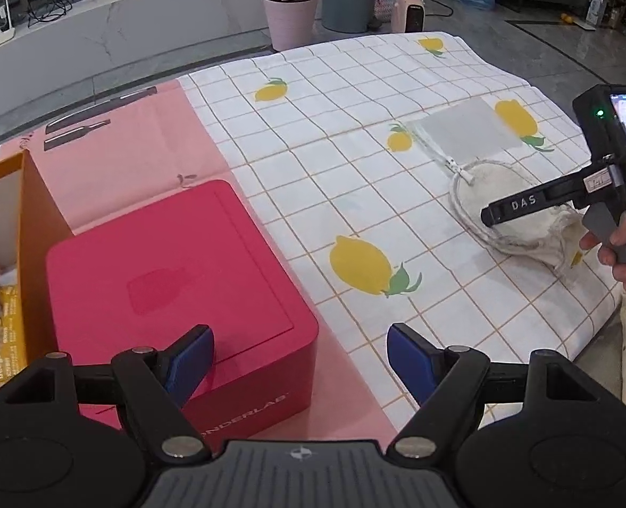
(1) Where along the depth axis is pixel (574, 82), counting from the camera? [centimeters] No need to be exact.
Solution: 150 centimeters
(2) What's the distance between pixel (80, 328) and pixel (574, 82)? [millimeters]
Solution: 2109 millimeters
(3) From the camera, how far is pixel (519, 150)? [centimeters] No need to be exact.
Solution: 45 centimeters
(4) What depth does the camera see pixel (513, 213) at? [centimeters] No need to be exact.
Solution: 29 centimeters
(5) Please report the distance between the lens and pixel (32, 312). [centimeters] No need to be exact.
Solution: 18 centimeters
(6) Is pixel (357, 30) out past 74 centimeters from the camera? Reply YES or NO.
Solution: YES
